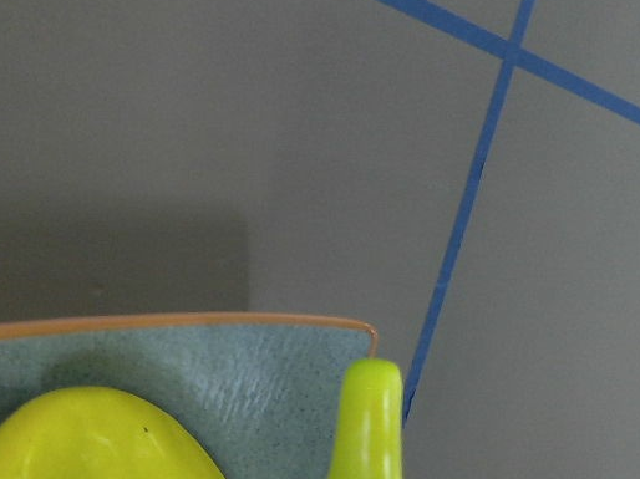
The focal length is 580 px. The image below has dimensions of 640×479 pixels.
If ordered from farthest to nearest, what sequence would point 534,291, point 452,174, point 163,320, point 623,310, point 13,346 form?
point 623,310, point 534,291, point 452,174, point 163,320, point 13,346

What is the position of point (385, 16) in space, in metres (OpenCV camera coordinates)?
(0.032, -0.108, 0.286)

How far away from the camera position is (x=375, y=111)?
29.7 cm

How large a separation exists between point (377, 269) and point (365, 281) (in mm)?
10

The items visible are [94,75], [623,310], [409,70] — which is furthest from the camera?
[623,310]

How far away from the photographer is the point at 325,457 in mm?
268

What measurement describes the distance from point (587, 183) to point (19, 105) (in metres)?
0.34

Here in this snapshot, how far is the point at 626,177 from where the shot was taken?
0.42 m

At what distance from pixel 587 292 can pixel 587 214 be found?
0.207 feet

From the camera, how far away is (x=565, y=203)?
0.39m

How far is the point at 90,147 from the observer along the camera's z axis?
0.23 m

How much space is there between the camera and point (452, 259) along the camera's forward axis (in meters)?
0.35

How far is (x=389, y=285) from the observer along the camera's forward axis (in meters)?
0.33

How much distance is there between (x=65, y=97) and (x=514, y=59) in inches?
9.52

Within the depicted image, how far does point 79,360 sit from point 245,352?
0.06 meters

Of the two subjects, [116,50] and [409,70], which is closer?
[116,50]

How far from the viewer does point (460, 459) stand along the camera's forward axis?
406 mm

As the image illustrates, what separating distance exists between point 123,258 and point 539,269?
0.28 m

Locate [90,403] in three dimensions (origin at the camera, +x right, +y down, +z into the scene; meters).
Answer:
(-0.077, 0.055, 0.189)

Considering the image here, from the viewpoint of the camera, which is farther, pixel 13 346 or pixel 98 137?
pixel 98 137

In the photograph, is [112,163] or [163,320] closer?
[163,320]

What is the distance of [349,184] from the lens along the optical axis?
300mm

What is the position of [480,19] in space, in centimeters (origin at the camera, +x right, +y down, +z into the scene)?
(8.5, -11.8, 31.5)
